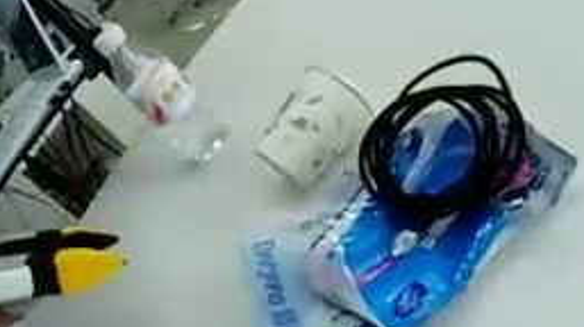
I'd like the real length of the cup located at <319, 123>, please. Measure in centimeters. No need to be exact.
That's around 8 cm.

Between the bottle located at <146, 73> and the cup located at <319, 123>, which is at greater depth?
Looks like the bottle.

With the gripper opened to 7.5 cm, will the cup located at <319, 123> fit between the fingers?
yes

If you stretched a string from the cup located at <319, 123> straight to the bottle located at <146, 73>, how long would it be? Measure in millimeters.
About 202 mm.

